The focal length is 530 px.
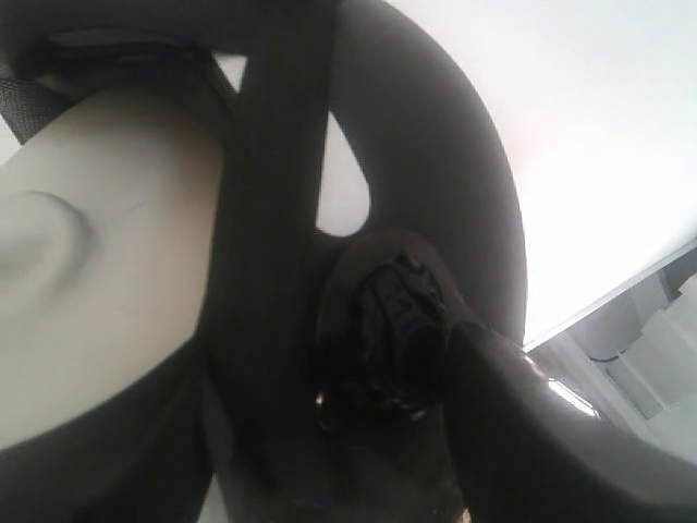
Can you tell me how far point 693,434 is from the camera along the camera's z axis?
406.8 cm

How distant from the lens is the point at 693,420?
4027 millimetres

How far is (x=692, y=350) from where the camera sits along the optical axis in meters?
3.586

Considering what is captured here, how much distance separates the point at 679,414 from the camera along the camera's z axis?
4.066 m

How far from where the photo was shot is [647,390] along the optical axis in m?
4.234
